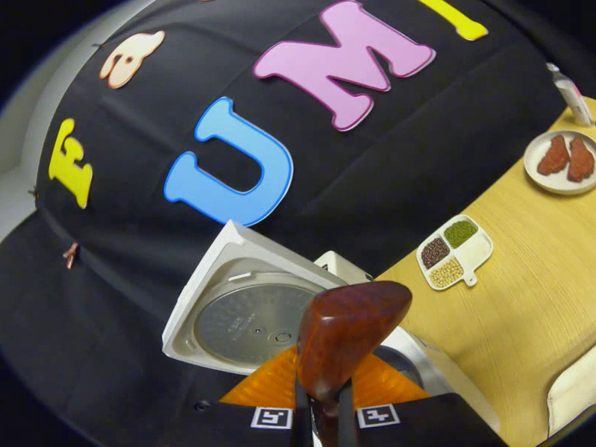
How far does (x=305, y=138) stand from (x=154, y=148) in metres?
0.41

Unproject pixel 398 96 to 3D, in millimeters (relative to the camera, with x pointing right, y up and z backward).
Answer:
(222, 339, -448)

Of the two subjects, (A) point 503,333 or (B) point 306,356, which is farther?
(A) point 503,333

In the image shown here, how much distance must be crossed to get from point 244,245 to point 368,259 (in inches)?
22.40

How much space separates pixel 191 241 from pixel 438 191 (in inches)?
28.00

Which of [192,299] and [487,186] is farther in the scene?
[487,186]

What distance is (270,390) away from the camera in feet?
0.25

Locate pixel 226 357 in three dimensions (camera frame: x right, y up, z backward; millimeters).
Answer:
(-112, -219, -293)

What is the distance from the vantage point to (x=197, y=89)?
1.568ft

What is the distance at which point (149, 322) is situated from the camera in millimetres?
753

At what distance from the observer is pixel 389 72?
41.9 centimetres

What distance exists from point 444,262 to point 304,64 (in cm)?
58.2

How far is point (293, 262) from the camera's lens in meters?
0.23

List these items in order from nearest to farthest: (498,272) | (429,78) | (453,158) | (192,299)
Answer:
(192,299) < (498,272) < (429,78) < (453,158)

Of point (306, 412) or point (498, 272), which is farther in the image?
point (498, 272)

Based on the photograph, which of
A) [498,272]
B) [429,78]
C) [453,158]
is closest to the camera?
[498,272]

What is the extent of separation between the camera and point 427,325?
15.32 inches

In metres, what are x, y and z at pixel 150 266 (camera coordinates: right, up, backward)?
(-0.501, -0.153, -0.686)

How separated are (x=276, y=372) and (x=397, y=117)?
22.78 inches

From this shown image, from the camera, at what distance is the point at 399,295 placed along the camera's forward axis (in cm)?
7.1

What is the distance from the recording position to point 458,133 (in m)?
0.47

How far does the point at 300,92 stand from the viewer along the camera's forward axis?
1.533ft

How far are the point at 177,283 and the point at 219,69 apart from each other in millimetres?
728
